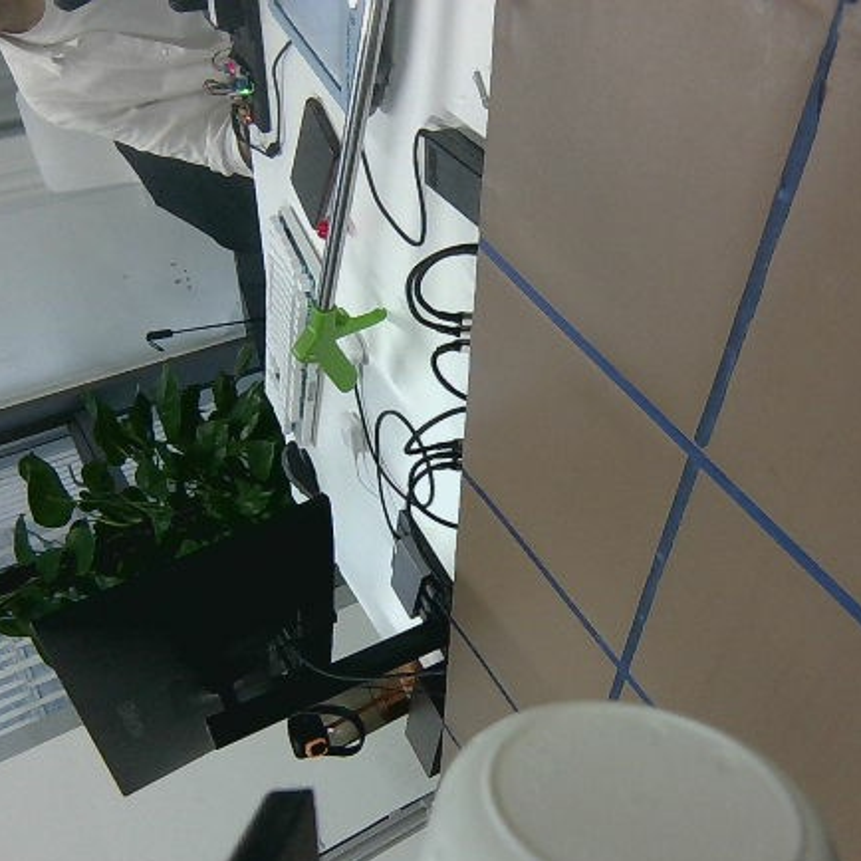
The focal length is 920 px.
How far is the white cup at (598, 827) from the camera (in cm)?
12.9
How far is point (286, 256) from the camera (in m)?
1.180
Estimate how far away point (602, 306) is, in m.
0.562
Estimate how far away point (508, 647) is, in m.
0.899
